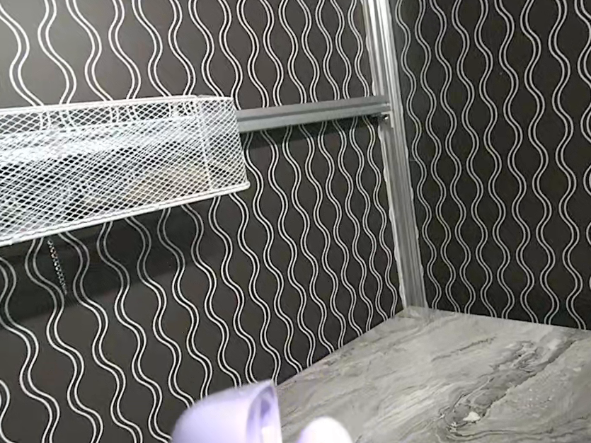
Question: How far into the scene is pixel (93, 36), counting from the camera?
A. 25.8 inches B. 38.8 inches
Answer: A. 25.8 inches

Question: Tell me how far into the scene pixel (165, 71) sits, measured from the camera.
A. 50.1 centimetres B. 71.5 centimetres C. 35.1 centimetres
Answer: B. 71.5 centimetres

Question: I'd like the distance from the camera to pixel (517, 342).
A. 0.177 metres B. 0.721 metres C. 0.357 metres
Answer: B. 0.721 metres

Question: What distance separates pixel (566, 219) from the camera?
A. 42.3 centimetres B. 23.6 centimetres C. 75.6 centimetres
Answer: C. 75.6 centimetres

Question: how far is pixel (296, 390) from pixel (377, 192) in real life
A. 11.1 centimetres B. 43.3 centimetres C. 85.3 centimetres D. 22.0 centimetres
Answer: B. 43.3 centimetres

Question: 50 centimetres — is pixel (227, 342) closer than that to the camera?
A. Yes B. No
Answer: B. No

